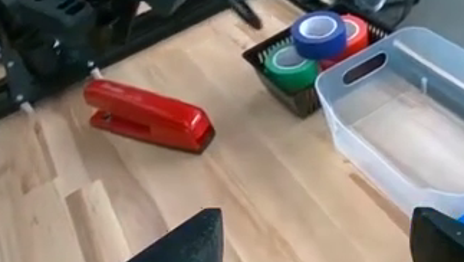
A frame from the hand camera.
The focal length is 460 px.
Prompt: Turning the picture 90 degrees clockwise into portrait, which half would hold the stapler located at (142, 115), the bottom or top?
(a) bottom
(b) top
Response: (b)

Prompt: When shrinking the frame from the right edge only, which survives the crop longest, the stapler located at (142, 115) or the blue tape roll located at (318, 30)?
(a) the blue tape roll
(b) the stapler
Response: (b)

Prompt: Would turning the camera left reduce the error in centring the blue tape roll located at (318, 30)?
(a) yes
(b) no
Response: (b)

